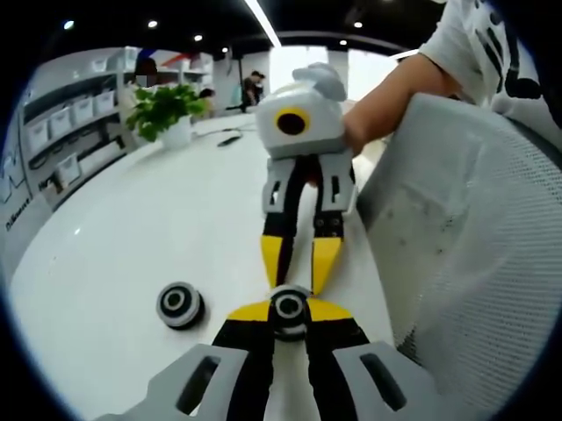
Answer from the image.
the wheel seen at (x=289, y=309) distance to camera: 12.7 cm
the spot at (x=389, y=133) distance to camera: 22.3 cm
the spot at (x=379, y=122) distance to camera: 20.8 cm
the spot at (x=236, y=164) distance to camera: 40.7 cm
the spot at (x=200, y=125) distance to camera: 114.3 cm
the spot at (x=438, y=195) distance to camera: 14.8 cm
